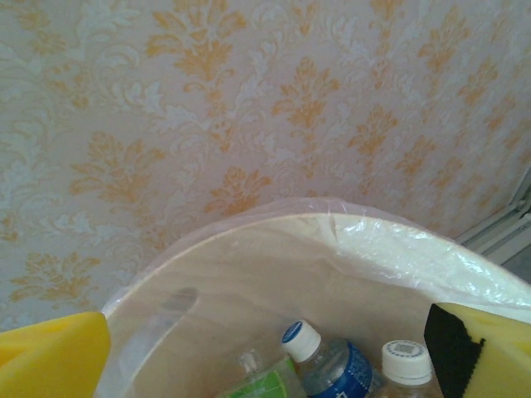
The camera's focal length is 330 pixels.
Operator: With the photo rotated by one half turn, is the white-cap bottle at 406,362 to the right or left of the green-label bottle at 265,384?
a) right
b) left
Robot: b
Operator: Seen by the camera, which item is not farther left, the green-label bottle at 265,384 or the white-cap bottle at 406,362?
a) the white-cap bottle
b) the green-label bottle
Robot: a
